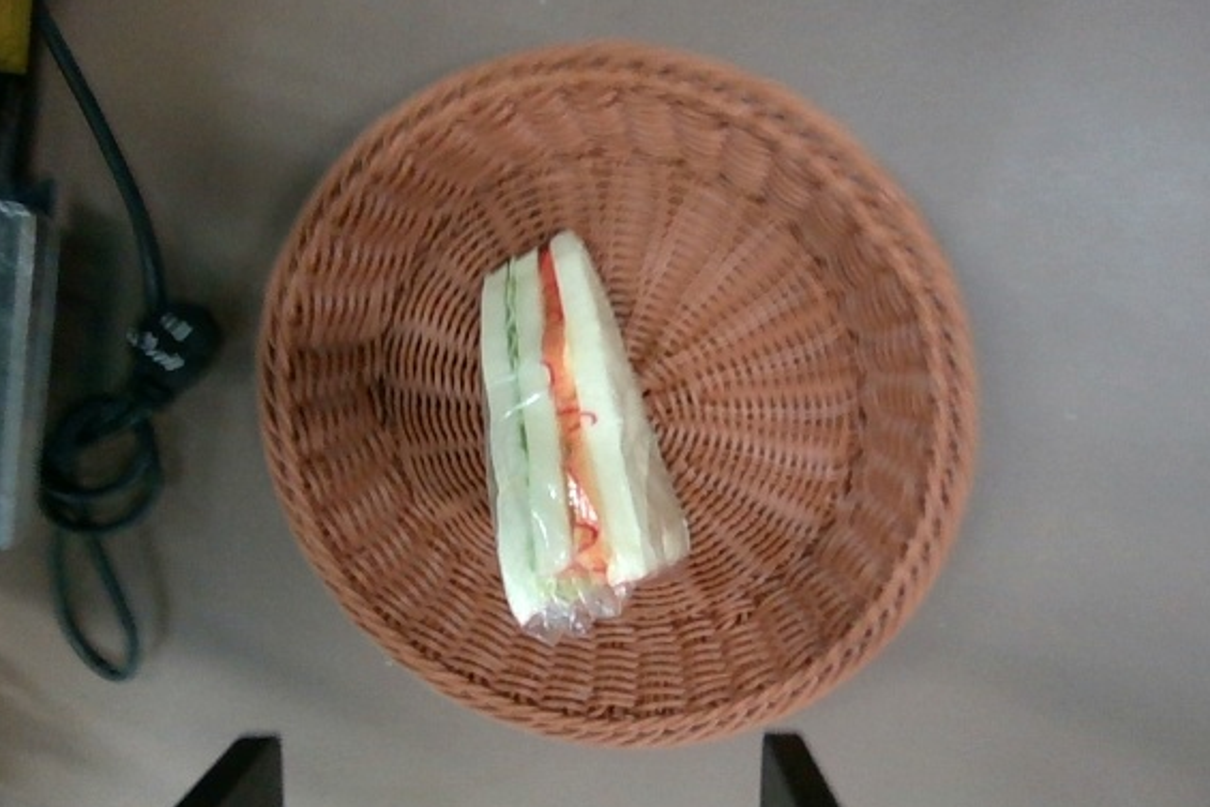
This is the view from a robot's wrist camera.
On a centred gripper, which side is a bumper pad against the round reddish-brown basket at (x=806, y=320) least needed, right or left? -> Left
If the round reddish-brown basket at (x=806, y=320) were knocked straight sideways toward the closer of the photo's left and right edges, which edge would it head for, right or left? -> Right
